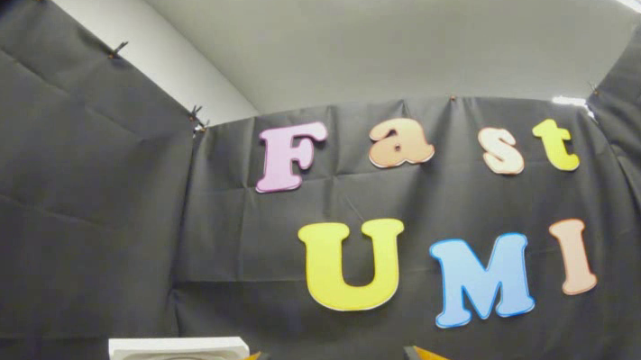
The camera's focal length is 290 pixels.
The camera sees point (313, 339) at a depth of 30.1 inches.
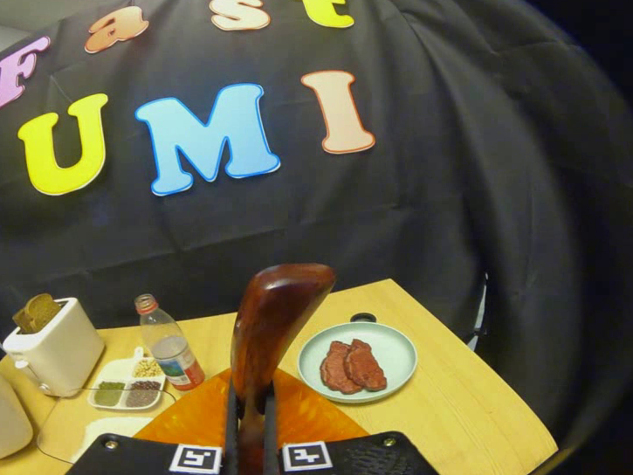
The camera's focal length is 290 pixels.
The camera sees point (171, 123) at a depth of 25.3 inches.
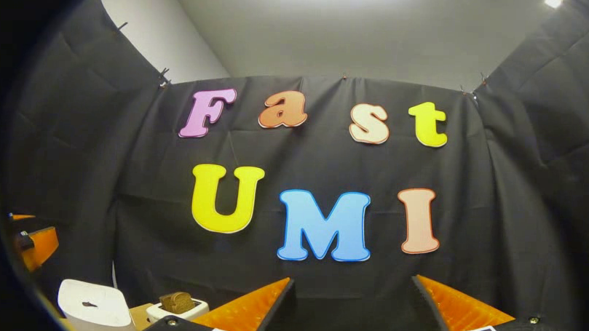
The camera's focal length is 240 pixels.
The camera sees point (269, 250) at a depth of 35.2 inches.
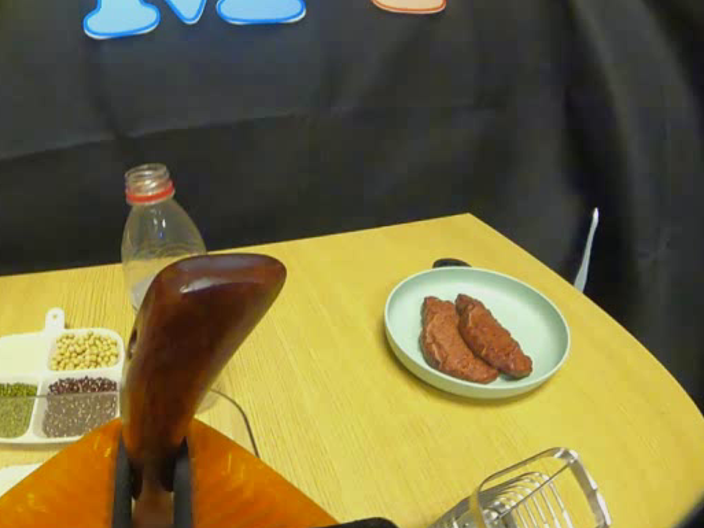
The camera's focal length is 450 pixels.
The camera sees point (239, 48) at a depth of 23.8 inches.
